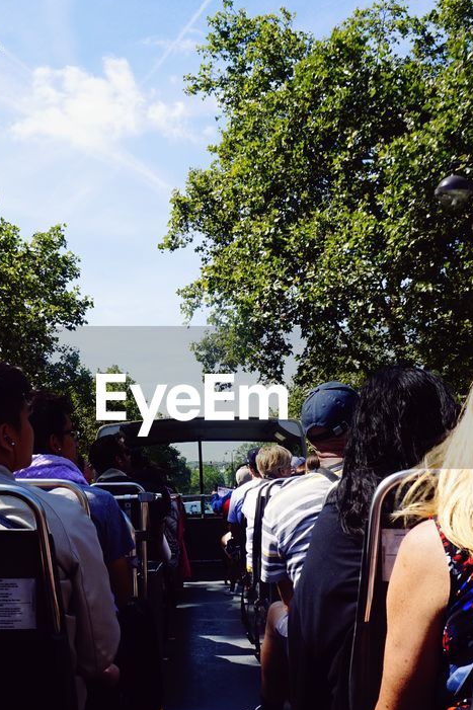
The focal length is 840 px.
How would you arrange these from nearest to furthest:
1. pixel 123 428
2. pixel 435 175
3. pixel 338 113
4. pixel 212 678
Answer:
pixel 212 678 → pixel 123 428 → pixel 435 175 → pixel 338 113

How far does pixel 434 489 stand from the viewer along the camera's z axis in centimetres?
216

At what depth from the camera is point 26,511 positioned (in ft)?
8.49

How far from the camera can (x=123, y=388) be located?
56.0 meters

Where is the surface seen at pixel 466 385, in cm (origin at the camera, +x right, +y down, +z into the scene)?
(503, 69, 1880)

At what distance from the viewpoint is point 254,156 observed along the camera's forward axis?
65.6ft

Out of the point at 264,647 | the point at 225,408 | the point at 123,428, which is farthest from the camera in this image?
the point at 225,408

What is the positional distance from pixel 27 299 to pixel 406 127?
39.1 ft

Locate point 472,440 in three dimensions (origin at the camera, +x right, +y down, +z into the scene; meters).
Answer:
(0.53, 0.19, 1.91)

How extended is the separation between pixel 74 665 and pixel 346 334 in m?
15.6

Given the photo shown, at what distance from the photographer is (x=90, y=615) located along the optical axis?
293 centimetres

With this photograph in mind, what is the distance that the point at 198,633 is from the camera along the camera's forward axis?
864cm

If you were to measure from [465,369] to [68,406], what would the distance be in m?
13.8

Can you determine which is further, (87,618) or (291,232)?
(291,232)

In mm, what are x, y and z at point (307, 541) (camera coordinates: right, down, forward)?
(323, 854, 3824)

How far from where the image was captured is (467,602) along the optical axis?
172 cm

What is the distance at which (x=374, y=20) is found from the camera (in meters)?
20.9

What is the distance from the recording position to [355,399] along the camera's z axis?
3.79 metres

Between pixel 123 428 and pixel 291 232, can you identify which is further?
pixel 291 232

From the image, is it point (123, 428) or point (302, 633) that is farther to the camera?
point (123, 428)

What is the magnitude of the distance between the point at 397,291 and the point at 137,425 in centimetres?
636

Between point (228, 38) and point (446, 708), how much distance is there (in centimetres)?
2433

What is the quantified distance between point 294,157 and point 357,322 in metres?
4.67
